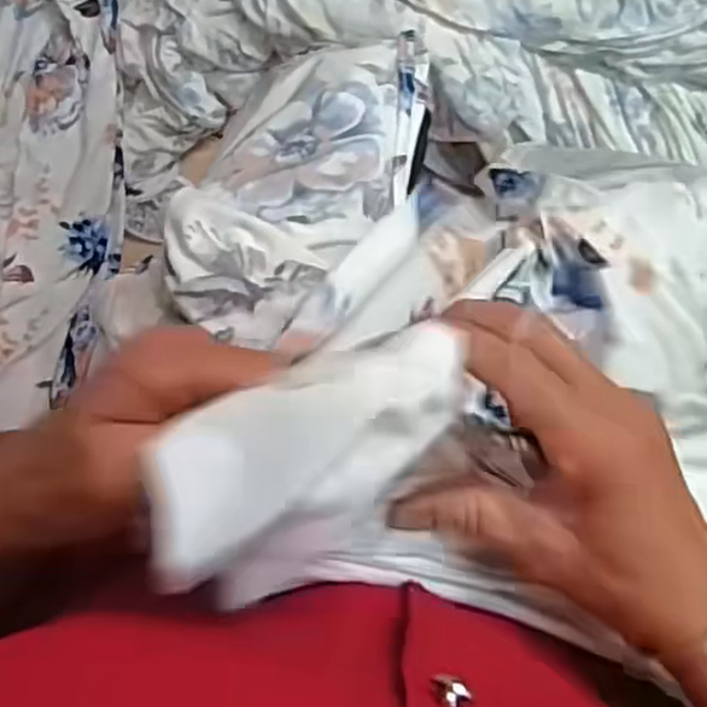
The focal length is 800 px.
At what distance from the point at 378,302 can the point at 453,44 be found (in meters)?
0.420

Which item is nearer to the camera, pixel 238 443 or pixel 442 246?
pixel 238 443

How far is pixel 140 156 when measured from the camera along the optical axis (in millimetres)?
819

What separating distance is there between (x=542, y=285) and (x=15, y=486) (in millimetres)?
279

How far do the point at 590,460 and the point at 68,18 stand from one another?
2.387 feet

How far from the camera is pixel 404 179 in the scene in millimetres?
462

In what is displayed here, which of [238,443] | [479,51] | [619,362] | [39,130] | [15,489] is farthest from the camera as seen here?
[39,130]

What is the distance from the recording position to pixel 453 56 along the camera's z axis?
2.357 feet

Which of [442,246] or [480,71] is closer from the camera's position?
[442,246]

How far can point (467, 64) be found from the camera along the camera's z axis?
72.6 centimetres

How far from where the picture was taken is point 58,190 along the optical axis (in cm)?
81.6

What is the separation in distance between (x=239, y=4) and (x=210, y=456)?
649 mm

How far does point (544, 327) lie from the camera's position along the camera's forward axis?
307 mm

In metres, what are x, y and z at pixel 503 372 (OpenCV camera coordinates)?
(0.050, 0.004, 0.280)

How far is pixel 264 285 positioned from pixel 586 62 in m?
0.489

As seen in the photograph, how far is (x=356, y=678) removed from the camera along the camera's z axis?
254 millimetres

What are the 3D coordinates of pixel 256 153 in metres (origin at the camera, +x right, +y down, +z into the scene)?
(-0.057, -0.118, 0.455)

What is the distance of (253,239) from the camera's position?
0.436 m

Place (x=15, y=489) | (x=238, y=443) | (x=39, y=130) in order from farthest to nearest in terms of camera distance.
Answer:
(x=39, y=130) > (x=15, y=489) > (x=238, y=443)

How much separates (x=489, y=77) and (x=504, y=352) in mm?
535

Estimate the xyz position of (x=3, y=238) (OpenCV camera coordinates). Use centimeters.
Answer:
(-37.0, -12.2, 81.0)

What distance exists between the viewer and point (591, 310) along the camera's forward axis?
425 mm
